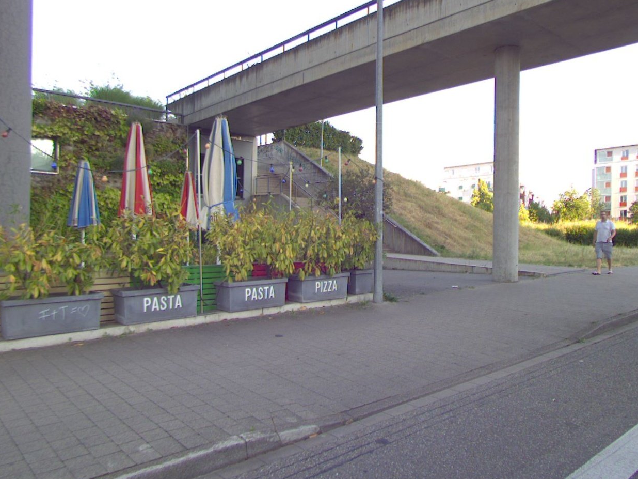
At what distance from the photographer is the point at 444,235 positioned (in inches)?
877

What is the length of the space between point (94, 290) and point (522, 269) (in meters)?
11.0

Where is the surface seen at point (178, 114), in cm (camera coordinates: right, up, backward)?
(-611, 525, -2238)

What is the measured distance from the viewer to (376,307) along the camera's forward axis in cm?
829

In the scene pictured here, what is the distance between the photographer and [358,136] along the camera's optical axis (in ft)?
104

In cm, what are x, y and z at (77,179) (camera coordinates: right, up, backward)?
(-738, 178, -1574)

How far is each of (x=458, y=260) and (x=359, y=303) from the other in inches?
356

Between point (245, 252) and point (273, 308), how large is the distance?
1.03 meters

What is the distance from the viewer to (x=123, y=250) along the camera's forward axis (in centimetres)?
642

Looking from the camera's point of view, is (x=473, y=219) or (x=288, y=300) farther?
(x=473, y=219)

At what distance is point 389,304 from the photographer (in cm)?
865

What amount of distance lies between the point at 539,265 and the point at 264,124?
1231 cm

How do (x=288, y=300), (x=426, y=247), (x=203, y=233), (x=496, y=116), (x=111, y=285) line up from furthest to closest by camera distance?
(x=426, y=247) > (x=496, y=116) > (x=288, y=300) > (x=203, y=233) > (x=111, y=285)

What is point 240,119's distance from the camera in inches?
824

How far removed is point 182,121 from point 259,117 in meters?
3.80

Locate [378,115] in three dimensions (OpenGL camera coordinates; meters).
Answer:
(1.02, 2.06, -8.80)

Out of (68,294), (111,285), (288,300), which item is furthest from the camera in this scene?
(288,300)

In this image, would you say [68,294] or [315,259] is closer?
[68,294]

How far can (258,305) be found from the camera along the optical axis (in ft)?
24.9

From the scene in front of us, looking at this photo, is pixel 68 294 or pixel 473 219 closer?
pixel 68 294

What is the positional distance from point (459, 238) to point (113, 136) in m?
14.9

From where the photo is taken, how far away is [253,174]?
78.7ft

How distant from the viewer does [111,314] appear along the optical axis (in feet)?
22.2
